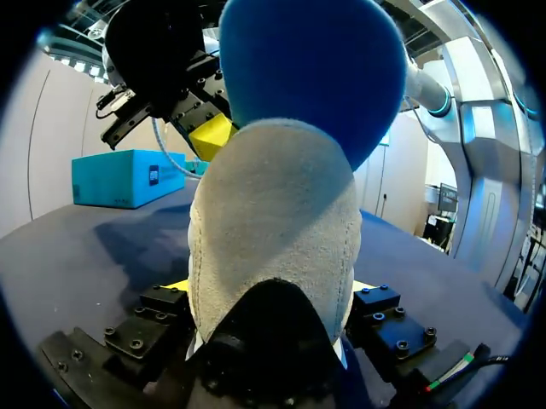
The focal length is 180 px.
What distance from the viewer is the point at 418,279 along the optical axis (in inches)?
6.21

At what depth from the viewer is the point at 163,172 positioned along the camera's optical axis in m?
0.477

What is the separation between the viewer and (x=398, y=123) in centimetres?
188.9

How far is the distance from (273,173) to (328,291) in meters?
0.050

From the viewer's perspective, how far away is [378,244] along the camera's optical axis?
27.0 centimetres

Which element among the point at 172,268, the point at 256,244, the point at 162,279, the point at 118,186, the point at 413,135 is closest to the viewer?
the point at 256,244

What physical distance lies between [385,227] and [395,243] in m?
0.096

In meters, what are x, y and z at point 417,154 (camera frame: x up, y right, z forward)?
(0.814, 2.199, 1.964)

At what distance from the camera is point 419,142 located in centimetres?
190.9

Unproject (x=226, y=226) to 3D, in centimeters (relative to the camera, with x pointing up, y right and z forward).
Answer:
(-0.6, -1.6, 6.4)

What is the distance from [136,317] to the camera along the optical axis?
0.177 feet

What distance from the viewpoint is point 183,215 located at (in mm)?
341

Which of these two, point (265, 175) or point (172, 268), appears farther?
point (172, 268)

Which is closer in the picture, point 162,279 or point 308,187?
point 308,187

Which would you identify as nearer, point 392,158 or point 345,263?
point 345,263

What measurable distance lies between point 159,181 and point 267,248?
518mm

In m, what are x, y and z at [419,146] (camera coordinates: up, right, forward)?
(0.949, 2.240, 1.925)

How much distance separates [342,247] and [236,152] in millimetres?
55

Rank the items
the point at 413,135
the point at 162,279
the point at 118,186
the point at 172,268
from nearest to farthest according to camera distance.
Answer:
the point at 162,279 < the point at 172,268 < the point at 118,186 < the point at 413,135

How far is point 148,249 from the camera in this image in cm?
19.2

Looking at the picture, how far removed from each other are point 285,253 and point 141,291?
146 mm

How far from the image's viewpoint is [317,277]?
0.063m
